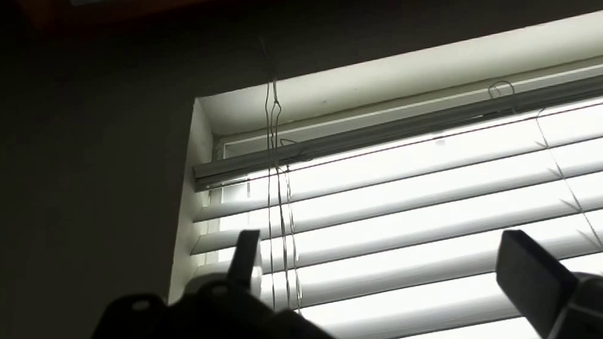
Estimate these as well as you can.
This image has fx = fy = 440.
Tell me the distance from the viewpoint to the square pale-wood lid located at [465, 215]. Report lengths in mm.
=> Not visible.
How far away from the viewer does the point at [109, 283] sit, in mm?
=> 420
